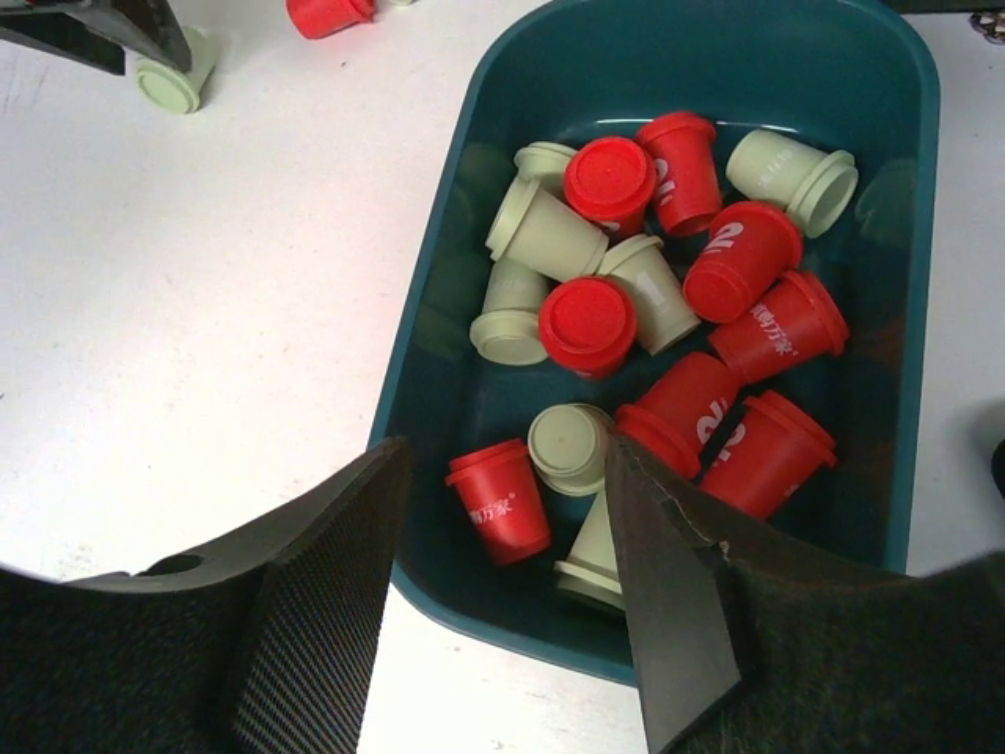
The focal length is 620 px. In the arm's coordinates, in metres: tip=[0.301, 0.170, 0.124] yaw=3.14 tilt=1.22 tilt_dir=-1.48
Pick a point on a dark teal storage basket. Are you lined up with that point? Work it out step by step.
Dark teal storage basket: at (839, 74)
Spot straight below the gripper: (563, 512)
Gap right in the image: about 0.120 m
Gap up in the image: about 0.158 m
Image right, in the arm's axes = (cos(yaw), sin(yaw)) = (cos(3.14), sin(3.14)) = (-1.000, 0.002)
Image up, in the arm's axes = (-sin(yaw), cos(yaw)) = (-0.002, -1.000)
Move = gap right * image right + gap up * image up = 0.120 * (-1.000, 0.002) + 0.158 * (-0.002, -1.000) = (-0.120, -0.158) m
Goal = tip + move = (0.301, 0.170) + (-0.120, -0.158) = (0.181, 0.012) m
Length of the move = sqrt((-0.120)^2 + (-0.158)^2) = 0.198 m
Lined up (within 0.02 m)? 0.198 >= 0.02, so no
